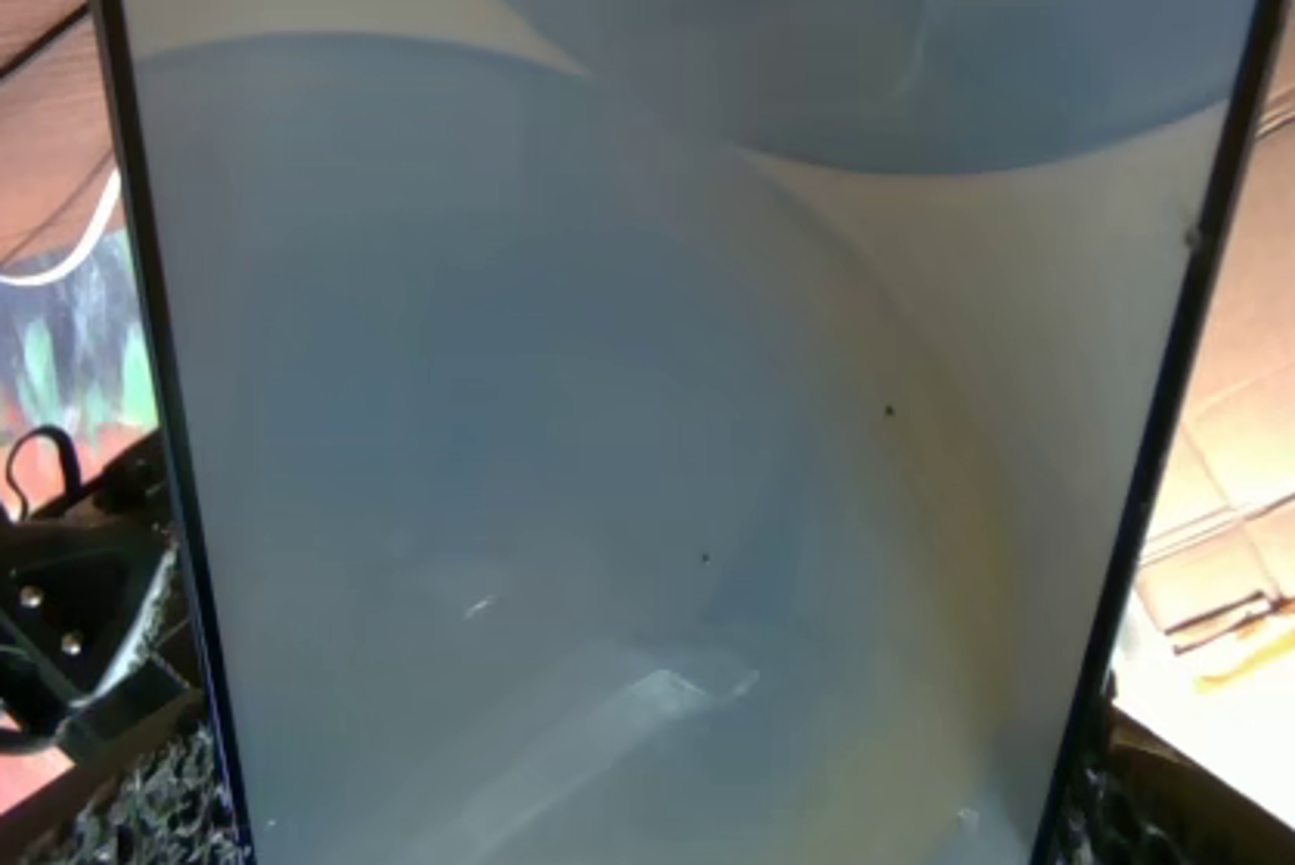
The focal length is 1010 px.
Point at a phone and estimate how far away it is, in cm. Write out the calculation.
Pixel: (683, 147)
Edge pixels: (159, 384), (1181, 384)
Apparent size = 1181 − 159 = 1022 px
Physical size ≈ 7.8 cm
Depth = focal length × physical size / apparent size = 1010 × 7.8 / 1022 = 7.7 cm
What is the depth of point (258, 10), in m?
0.067
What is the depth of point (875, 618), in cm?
8.4
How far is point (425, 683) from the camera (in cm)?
8.7
